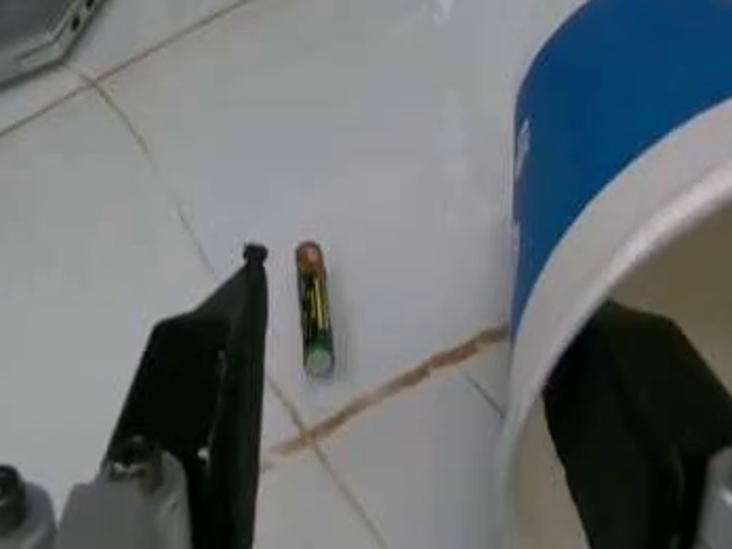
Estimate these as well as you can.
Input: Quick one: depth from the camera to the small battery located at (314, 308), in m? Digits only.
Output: 0.216
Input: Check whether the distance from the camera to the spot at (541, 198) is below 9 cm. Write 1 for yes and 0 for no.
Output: 0
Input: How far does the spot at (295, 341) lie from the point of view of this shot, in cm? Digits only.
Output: 22.7
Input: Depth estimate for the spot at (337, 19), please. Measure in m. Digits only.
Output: 0.349
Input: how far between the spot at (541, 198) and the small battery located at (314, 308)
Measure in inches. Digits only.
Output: 3.9
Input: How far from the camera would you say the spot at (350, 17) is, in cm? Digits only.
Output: 34.6
